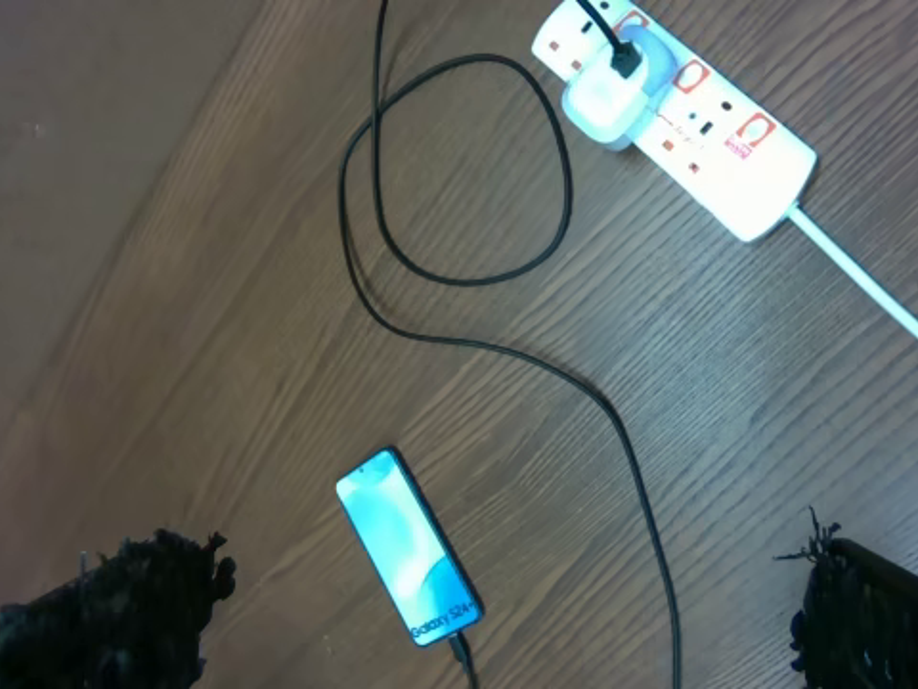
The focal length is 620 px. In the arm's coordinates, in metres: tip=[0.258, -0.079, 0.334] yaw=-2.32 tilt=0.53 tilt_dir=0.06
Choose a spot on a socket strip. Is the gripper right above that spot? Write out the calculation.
Socket strip: at (731, 154)
Where the gripper would land: (719, 362)
Offset right in the picture ≈ 0.005 m
Offset up in the picture ≈ 0.131 m
Picture right, in the arm's axes = (cos(yaw), sin(yaw)) = (cos(-2.32), sin(-2.32)) = (-0.681, -0.732)
Picture up, in the arm's axes = (-sin(yaw), cos(yaw)) = (0.732, -0.681)
Move = offset right × picture right + offset up × picture up = 0.005 × (-0.681, -0.732) + 0.131 × (0.732, -0.681) = (0.092, -0.093) m
Goal = tip + move = (0.258, -0.079) + (0.092, -0.093) = (0.350, -0.172) m
Length of the move = √(0.092² + (-0.093)²) = 0.131 m
Lined up (within 0.02 m)? 0.131 ≥ 0.02, so no
